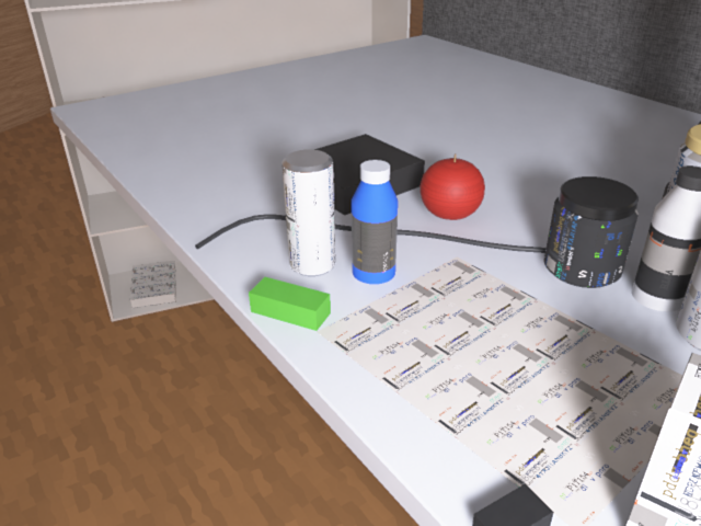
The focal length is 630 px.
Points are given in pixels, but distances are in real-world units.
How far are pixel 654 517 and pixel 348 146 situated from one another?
2.122 ft

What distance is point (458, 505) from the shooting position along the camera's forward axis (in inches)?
18.23

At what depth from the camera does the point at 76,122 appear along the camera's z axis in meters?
1.138

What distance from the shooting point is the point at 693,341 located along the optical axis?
59.9cm

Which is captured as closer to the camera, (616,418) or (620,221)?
(616,418)

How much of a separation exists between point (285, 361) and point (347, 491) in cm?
76.6

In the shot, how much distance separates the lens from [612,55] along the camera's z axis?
1.242 meters

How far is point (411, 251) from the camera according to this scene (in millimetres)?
758

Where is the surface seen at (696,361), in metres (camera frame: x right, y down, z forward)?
(0.222, 0.063, 0.408)

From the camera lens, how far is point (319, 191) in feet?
2.153

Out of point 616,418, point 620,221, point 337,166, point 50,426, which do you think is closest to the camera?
point 616,418

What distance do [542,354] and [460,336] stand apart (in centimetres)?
7.8

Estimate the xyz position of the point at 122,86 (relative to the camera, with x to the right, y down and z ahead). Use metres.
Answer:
(-0.601, -0.466, 1.671)

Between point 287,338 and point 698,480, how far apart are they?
0.368 meters

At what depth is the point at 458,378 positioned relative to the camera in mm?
574

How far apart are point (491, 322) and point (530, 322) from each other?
0.130ft

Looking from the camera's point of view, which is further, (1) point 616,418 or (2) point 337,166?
(2) point 337,166

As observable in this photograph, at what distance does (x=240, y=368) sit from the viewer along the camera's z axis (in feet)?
5.190

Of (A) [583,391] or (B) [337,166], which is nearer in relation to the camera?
(A) [583,391]

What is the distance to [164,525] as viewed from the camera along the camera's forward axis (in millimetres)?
1214

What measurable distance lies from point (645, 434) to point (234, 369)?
3.911 ft

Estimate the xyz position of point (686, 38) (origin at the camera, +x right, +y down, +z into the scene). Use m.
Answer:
(0.591, -0.395, 1.118)

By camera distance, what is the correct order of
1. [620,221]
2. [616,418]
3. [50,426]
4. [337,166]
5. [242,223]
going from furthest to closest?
1. [50,426]
2. [337,166]
3. [242,223]
4. [620,221]
5. [616,418]
